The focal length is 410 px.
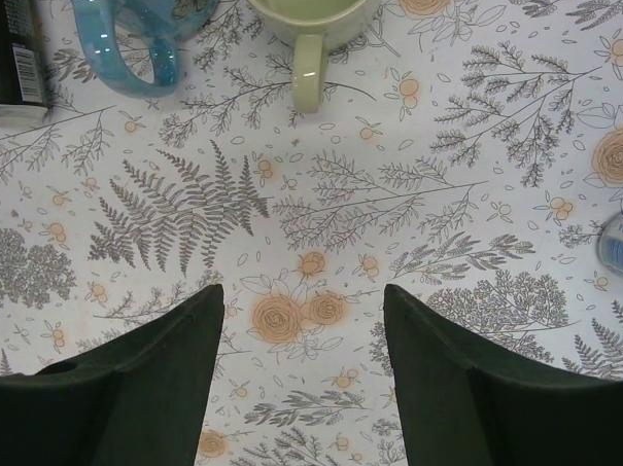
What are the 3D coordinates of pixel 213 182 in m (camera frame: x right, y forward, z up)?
(-0.075, 0.309, 0.038)

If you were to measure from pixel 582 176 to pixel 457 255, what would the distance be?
102 millimetres

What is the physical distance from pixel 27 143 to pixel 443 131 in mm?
317

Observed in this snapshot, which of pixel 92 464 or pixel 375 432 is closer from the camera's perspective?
pixel 92 464

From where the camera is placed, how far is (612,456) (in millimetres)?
43

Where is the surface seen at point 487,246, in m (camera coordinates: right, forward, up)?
(0.132, 0.305, -0.010)

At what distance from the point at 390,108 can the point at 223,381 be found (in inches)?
10.23

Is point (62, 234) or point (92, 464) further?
point (62, 234)

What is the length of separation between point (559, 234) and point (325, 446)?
0.261m

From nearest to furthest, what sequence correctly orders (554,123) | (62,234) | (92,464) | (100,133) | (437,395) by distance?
1. (92,464)
2. (437,395)
3. (554,123)
4. (100,133)
5. (62,234)

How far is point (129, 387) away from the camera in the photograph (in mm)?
71

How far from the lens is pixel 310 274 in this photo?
1.047 feet

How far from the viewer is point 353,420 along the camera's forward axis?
34.5 centimetres

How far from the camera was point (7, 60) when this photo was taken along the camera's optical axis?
0.846ft

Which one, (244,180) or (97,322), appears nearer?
(244,180)

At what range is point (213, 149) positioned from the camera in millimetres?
303

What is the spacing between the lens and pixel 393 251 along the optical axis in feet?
1.019

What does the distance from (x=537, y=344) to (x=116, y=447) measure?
33.3 cm

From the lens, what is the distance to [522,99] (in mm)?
281

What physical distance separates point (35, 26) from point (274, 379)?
328 mm

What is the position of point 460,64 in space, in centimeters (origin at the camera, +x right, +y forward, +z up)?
(10.2, 27.9, 11.6)

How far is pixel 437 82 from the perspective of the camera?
282 millimetres

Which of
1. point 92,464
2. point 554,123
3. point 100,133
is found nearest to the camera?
point 92,464
